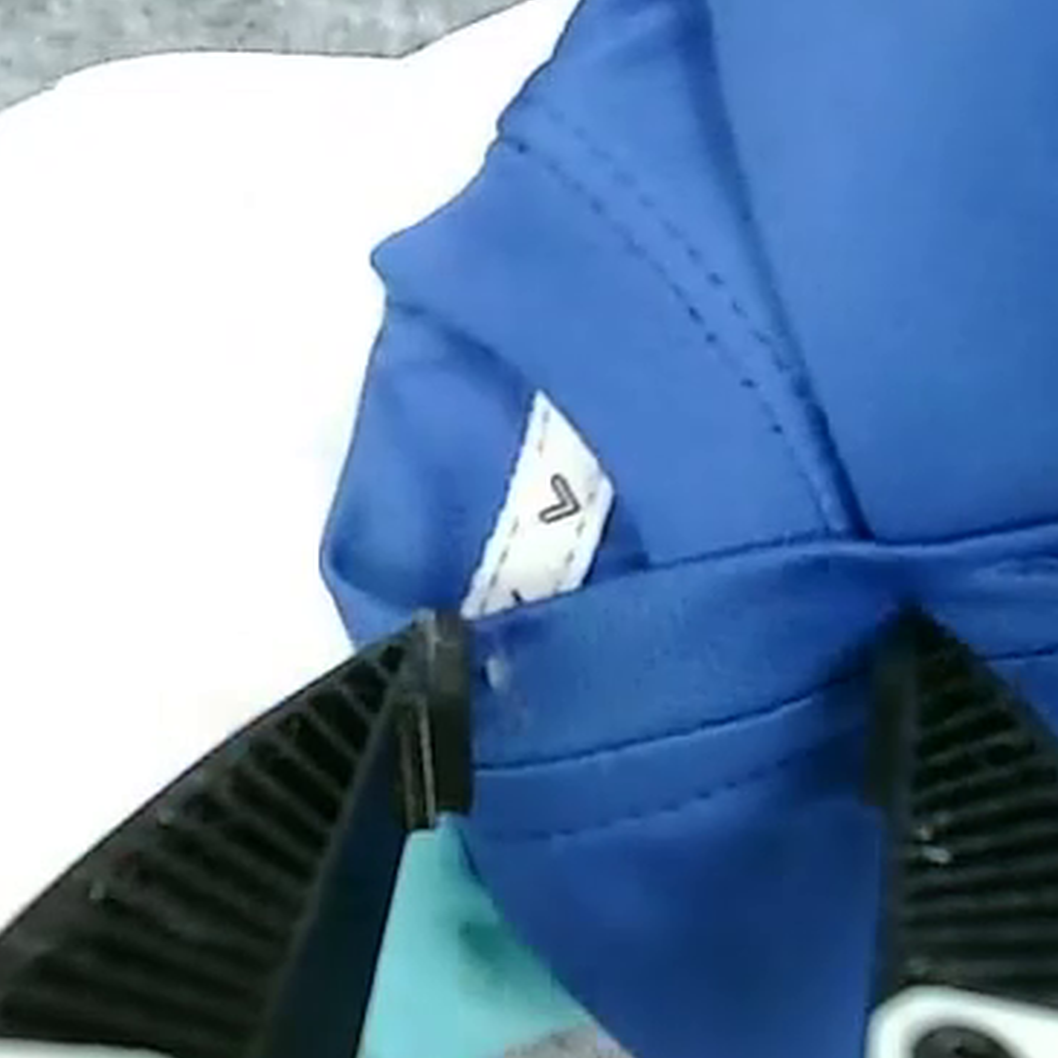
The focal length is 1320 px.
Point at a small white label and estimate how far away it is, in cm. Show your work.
Pixel: (546, 531)
Endpoints: (504, 505), (600, 538)
Size in pixels = √((600 − 504)² + (538 − 505)²) = 102 px
True size ≈ 1.1 cm
Distance = focal length × true size ÷ size in pixels = 1320 × 1.1 ÷ 102 = 14.2 cm
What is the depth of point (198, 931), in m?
0.09
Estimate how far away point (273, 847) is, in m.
0.10
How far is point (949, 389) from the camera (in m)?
0.12
